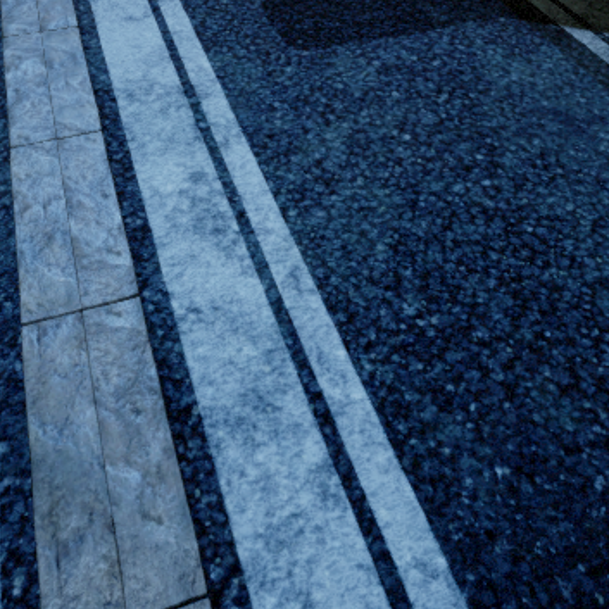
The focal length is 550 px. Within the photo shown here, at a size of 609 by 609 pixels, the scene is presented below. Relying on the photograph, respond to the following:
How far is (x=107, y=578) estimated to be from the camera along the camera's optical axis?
205cm

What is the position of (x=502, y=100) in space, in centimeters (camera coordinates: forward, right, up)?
(372, 134, 140)

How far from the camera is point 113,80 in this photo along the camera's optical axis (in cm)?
352

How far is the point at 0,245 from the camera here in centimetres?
274

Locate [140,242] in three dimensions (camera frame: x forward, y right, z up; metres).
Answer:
(2.84, -0.87, 0.34)

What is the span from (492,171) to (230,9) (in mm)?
2415

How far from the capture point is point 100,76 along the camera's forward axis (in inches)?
139

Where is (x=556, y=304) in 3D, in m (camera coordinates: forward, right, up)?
(2.89, 1.22, 0.03)

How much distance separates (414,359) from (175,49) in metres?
2.76

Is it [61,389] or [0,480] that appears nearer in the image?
[0,480]

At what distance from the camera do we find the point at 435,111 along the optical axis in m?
3.60

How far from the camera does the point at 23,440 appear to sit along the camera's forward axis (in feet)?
7.48

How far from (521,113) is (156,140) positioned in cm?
241

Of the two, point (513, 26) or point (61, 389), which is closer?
point (61, 389)

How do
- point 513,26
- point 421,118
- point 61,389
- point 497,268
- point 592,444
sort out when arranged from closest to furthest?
point 61,389, point 592,444, point 497,268, point 421,118, point 513,26

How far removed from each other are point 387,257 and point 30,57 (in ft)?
9.32

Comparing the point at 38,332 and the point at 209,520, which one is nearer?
the point at 209,520

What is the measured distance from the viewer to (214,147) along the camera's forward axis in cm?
323

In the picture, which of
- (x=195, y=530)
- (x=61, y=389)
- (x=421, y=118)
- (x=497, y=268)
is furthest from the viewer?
(x=421, y=118)

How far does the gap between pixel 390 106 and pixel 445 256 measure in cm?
124

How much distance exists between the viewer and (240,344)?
2586 mm

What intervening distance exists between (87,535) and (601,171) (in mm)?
3324

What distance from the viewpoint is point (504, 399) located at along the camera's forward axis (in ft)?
8.53
